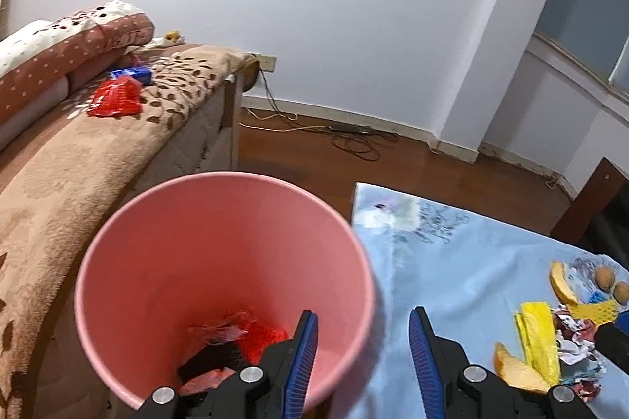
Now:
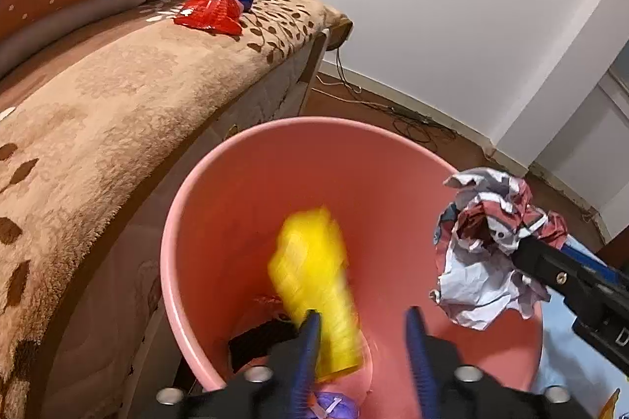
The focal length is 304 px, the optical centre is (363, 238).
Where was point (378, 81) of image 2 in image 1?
[311, 104]
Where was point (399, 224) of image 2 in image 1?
[273, 244]
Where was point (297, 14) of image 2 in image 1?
[197, 71]
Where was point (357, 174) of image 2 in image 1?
[225, 213]
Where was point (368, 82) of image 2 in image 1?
[302, 107]
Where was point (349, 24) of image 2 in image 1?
[256, 62]
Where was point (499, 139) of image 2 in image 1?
[441, 131]
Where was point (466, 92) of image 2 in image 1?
[398, 94]
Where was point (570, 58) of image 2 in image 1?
[491, 33]
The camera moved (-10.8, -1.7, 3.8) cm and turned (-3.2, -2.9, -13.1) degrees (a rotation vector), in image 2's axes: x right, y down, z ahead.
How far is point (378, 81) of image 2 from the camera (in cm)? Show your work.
Same point in image 1: (311, 104)
Lens distortion: too large to triangulate
Estimated depth ≈ 151.1 cm
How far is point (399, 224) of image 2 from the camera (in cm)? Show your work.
Same point in image 1: (273, 244)
Lens distortion: small
Without the rotation = (273, 244) rotated by (3.2, 2.9, 13.1) degrees = (292, 209)
Parallax in x = 292 - 399 = -107 px
Pixels from centre = 292 - 363 = -71 px
Depth = (focal length × move right - pixels from centre × move ahead) / parallax = (304 × (-10.8) - (-71) × 3.8) / (-107) = (-3283.2 - (-269.8)) / (-107) = -3013.4 / (-107) = 28.2 cm
